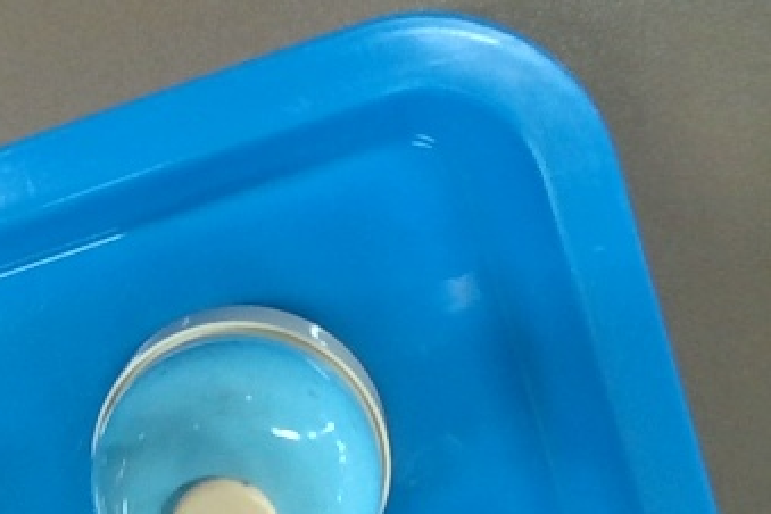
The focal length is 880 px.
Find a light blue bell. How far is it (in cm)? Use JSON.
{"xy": [242, 467], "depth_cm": 16.1}
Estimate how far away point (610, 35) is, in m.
0.186
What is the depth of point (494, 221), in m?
0.184
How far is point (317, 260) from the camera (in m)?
0.193
